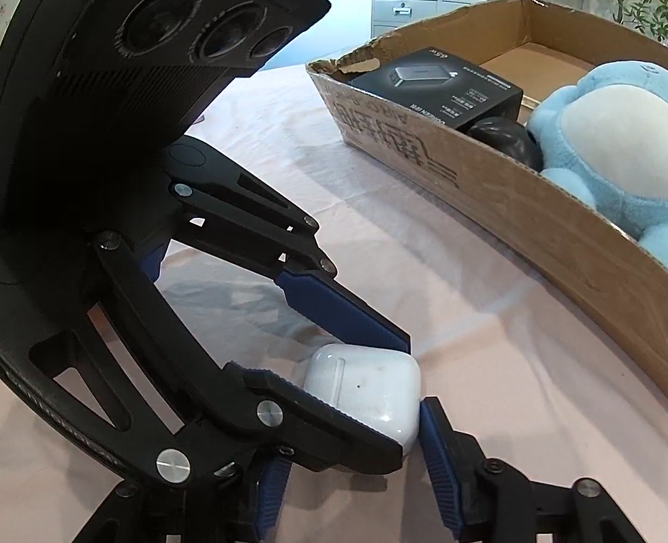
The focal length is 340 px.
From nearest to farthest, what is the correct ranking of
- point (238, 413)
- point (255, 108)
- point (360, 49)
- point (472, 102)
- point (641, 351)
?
point (238, 413), point (641, 351), point (472, 102), point (360, 49), point (255, 108)

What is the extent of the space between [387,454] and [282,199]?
0.362 ft

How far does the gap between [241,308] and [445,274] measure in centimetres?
11.3

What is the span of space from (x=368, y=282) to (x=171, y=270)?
0.407 feet

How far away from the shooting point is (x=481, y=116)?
20.4 centimetres

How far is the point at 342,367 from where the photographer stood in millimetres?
116

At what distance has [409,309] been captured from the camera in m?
0.167

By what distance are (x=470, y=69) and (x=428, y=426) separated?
268 mm

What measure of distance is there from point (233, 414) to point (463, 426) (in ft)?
0.318

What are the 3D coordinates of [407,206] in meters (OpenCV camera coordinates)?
(0.051, -0.046, 0.229)

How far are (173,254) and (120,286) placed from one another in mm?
150

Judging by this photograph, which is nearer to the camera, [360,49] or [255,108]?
[360,49]

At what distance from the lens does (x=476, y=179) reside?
169 mm

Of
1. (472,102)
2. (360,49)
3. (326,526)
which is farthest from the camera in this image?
(360,49)

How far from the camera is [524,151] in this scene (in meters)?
0.173

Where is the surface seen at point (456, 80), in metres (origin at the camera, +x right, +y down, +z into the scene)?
(0.092, -0.154, 0.223)

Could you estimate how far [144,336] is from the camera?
0.070m

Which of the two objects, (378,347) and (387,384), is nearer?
(387,384)

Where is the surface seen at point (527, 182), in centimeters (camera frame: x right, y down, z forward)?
(8.8, -4.4, 13.4)

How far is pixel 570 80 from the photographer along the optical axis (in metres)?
0.273

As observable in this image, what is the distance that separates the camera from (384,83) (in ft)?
0.769

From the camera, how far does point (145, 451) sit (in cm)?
5.1

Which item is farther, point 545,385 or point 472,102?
point 472,102
